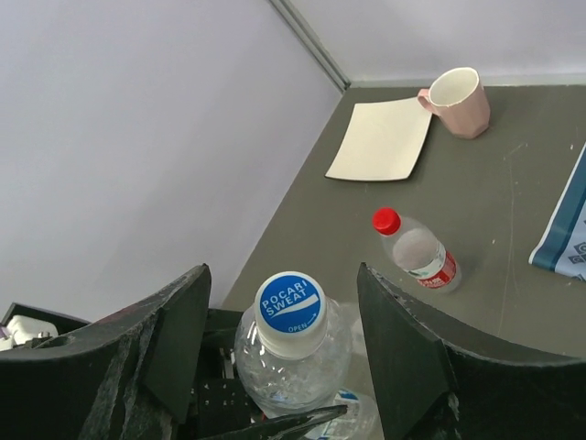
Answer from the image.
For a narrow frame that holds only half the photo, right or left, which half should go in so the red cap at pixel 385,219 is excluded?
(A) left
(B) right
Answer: (A)
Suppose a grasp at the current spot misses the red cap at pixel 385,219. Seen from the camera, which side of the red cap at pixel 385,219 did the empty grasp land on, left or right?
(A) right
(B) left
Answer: (B)
